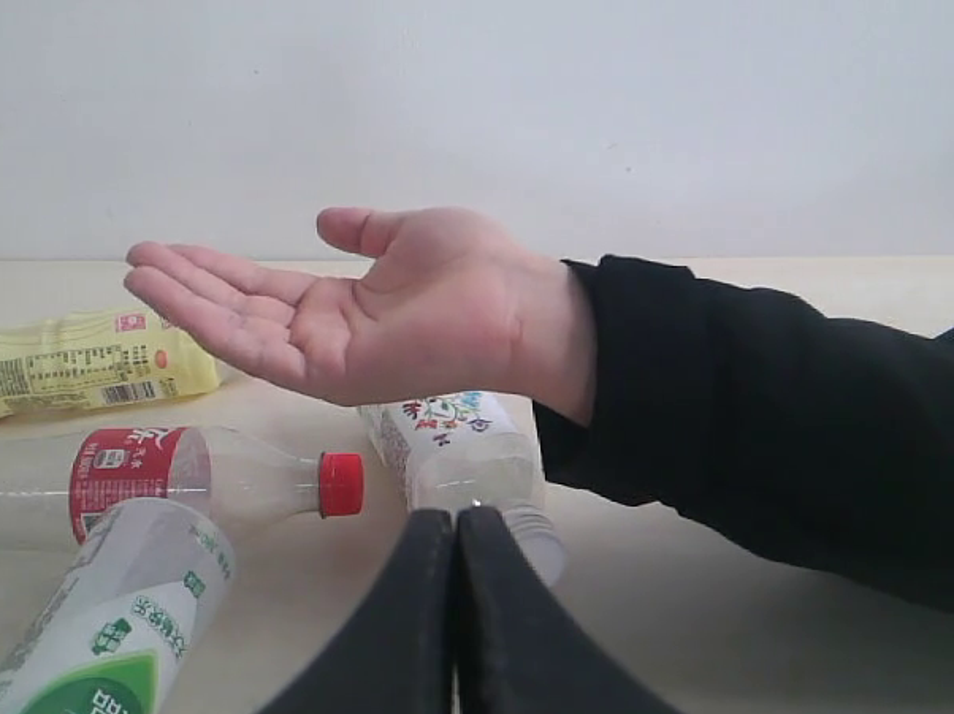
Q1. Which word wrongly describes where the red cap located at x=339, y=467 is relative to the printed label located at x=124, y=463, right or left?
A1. left

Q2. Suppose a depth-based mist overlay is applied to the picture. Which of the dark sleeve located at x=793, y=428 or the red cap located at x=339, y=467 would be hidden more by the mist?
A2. the red cap

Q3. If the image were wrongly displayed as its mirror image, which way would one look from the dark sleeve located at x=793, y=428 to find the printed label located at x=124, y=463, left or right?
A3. right

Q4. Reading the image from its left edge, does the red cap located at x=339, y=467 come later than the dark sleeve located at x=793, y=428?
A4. no

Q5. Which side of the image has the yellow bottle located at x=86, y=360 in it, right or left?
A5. left

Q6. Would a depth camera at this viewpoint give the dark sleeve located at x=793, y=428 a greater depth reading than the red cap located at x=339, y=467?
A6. no

